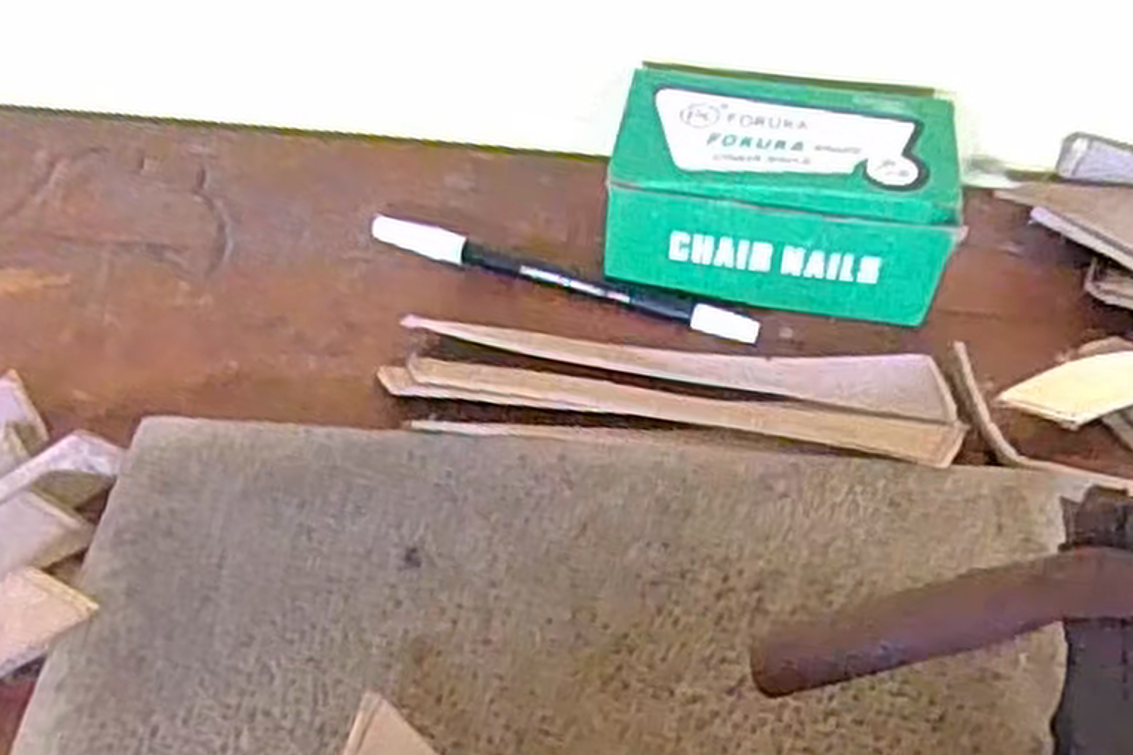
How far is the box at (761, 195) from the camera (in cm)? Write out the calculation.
Opposite edges: (608, 173), (964, 211)
True size across the line of sight ≈ 13.2 cm
Size in the image = √((964 − 608)² + (211 − 173)²) = 358 px
Focal length ≈ 1190 px
Depth = focal length × true size ÷ size in the image = 1190 × 13.2 ÷ 358 = 43.9 cm
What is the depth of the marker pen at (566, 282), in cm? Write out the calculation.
Opposite edges: (371, 226), (758, 336)
True size across the line of sight ≈ 14.9 cm
Size in the image = √((758 − 371)² + (336 − 226)²) = 402 px
Depth = focal length × true size ÷ size in the image = 1190 × 14.9 ÷ 402 = 44.1 cm
